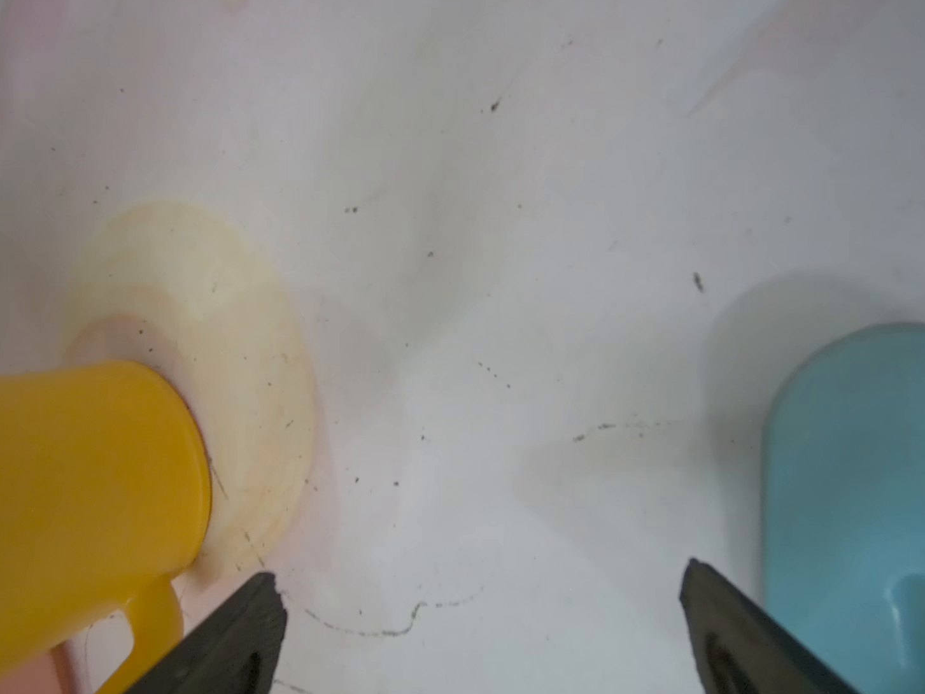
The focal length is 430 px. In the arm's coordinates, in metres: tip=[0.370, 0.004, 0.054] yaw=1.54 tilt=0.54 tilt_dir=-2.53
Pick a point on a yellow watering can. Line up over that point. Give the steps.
Yellow watering can: pixel (4, 505)
Where the gripper would land: (524, 518)
Error right in the picture ≈ -0.134 m
Error up in the picture ≈ 0.008 m
Picture right, in the arm's axes = (cos(yaw), sin(yaw)) = (cos(1.54), sin(1.54)) = (0.031, 1.000)
Picture up, in the arm's axes = (-sin(yaw), cos(yaw)) = (-1.000, 0.031)
Move = error right × picture right + error up × picture up = -0.134 × (0.031, 1.000) + 0.008 × (-1.000, 0.031) = (-0.012, -0.134) m
New position = tip + move = (0.370, 0.004) + (-0.012, -0.134) = (0.358, -0.130) m
Distance to move = √((-0.012)² + (-0.134)²) = 0.135 m
Lined up to begin with (within 0.02 m)? 0.135 ≥ 0.02, so no
